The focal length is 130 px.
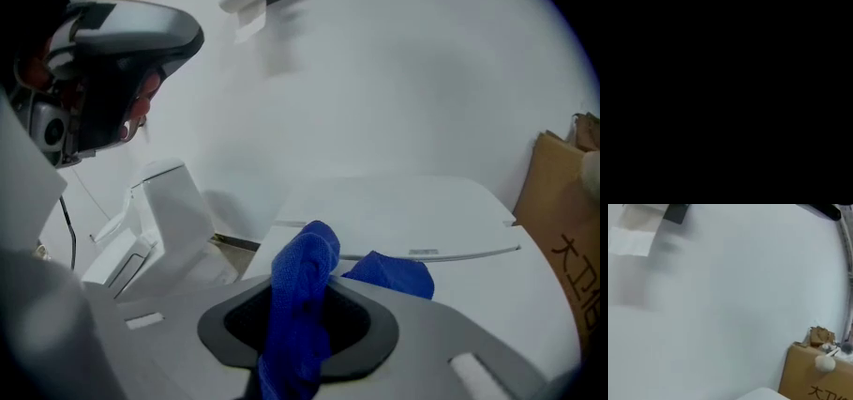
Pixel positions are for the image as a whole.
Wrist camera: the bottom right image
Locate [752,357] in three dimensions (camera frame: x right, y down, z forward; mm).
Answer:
(103, 260, 560)

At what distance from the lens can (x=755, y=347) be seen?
1.871 ft

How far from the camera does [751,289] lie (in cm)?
55.4

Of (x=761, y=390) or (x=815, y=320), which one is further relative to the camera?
(x=815, y=320)

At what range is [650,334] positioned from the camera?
0.322m

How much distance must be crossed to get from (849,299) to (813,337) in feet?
11.831

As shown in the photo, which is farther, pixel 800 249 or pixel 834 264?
pixel 834 264

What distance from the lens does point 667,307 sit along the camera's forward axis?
14.03 inches

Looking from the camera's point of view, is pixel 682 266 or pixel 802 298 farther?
pixel 802 298

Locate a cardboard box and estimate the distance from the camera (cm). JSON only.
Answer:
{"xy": [850, 388], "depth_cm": 38.2}

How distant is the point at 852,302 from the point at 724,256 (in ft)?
17.045

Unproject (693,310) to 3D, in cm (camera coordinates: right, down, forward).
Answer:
(-11.6, 2.3, 40.1)

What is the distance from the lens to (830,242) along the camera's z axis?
135.6cm

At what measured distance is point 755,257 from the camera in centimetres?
56.7

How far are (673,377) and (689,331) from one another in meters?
0.156

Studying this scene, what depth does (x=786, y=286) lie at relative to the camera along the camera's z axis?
0.723 metres

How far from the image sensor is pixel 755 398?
360 millimetres

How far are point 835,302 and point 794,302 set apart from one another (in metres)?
1.488
